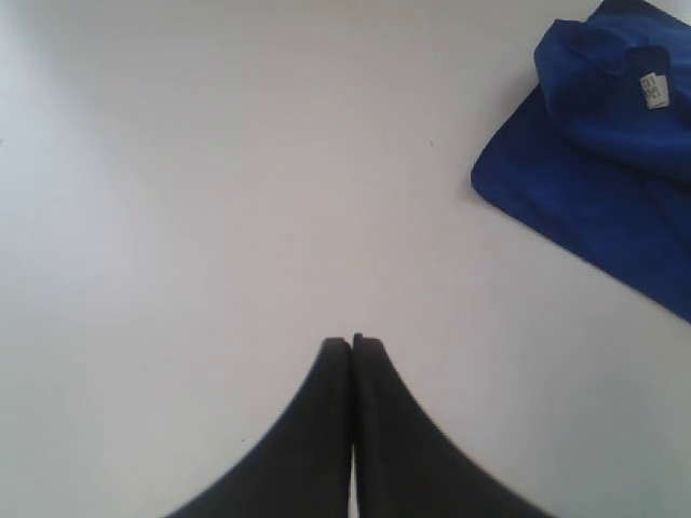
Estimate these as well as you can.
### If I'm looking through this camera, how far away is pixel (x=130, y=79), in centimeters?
From the lens, pixel (x=130, y=79) is about 50.9 cm away.

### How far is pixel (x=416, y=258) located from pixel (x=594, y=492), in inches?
The distance from pixel (x=416, y=258) to pixel (x=594, y=492) is 7.2 in.

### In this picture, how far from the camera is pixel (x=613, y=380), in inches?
The distance between the lens and pixel (x=613, y=380) is 13.8 in.

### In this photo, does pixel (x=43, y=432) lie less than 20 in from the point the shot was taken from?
yes

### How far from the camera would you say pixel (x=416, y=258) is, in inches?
In camera coordinates, pixel (x=416, y=258) has a depth of 15.8 in.

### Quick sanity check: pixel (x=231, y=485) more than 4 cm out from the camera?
yes

